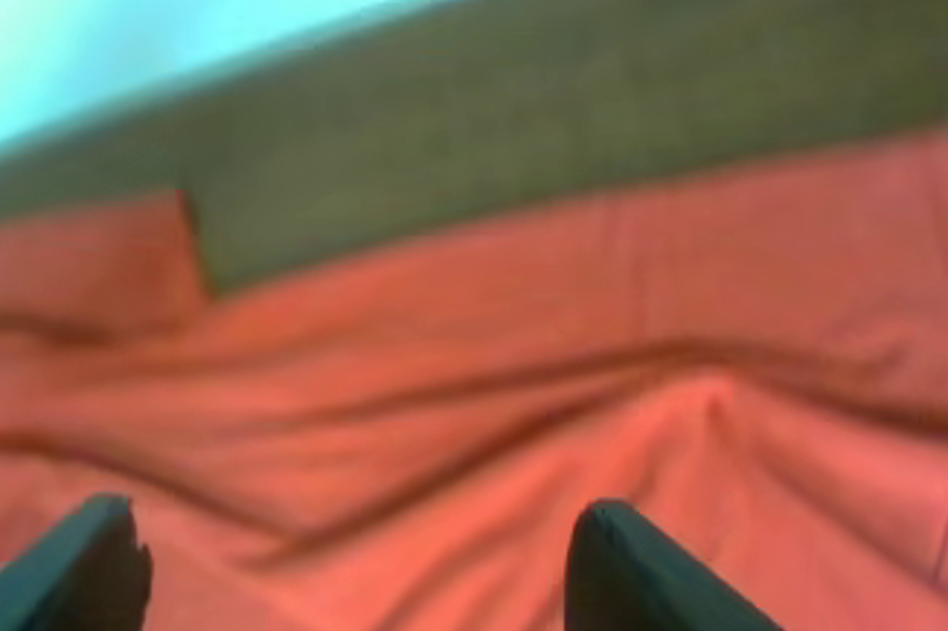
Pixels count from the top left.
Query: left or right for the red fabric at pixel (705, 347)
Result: right
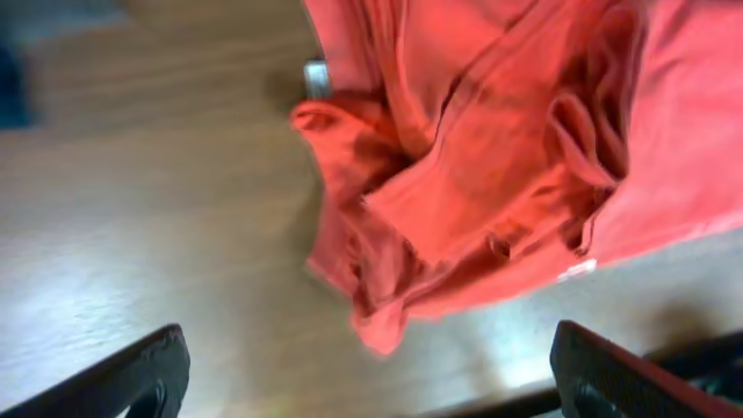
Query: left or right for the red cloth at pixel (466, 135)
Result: right
